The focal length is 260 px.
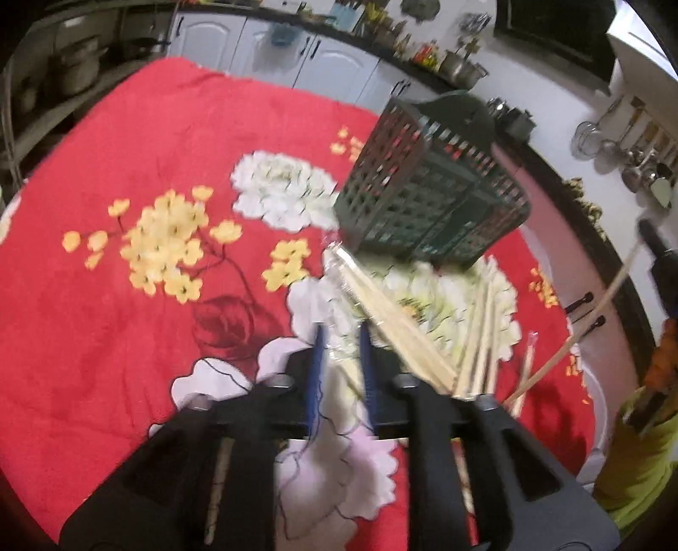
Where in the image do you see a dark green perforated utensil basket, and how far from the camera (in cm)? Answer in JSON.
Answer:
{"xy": [428, 191], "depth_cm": 17.4}

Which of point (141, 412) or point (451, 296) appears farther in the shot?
point (451, 296)

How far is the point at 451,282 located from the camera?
25.3 cm

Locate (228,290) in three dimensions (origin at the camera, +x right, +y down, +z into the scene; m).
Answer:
(-0.069, 0.013, 0.152)

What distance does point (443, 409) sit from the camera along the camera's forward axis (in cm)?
6.2

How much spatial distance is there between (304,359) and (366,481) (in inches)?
3.70

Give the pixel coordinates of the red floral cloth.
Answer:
(127,148)

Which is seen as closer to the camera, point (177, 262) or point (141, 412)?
point (141, 412)

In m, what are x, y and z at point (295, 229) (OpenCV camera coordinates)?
(-0.034, -0.032, 0.202)

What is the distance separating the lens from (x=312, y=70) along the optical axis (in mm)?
1189

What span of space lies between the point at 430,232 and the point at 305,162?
14.8 centimetres

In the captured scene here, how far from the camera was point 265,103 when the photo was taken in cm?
32.6

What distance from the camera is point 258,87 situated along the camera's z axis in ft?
1.191

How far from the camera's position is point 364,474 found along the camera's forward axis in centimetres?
11.4

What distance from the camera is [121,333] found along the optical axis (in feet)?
0.342

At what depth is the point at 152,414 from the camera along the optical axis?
0.090 metres

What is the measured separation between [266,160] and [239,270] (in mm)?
131

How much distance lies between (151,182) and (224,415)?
0.195 meters

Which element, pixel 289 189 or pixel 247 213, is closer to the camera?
pixel 247 213
